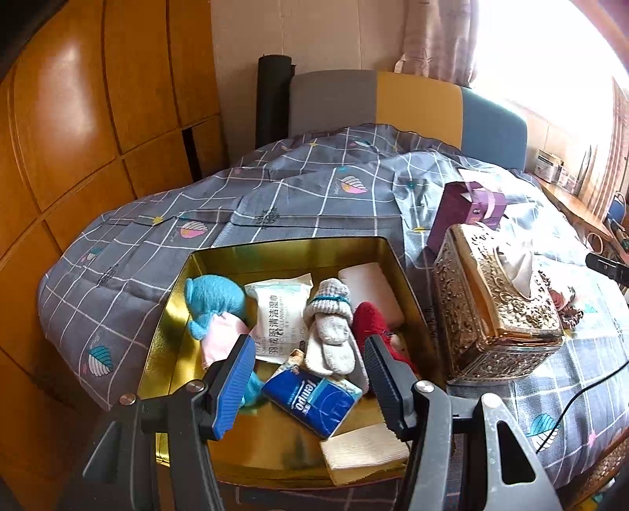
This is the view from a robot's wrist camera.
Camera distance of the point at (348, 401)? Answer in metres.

0.183 m.

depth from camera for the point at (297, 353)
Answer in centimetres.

21.4 cm.

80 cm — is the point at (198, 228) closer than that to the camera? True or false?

True.

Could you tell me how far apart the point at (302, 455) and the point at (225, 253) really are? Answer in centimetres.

26.7 cm.

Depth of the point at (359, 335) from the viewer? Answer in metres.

0.235 m.

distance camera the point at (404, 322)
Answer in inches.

10.2 in.

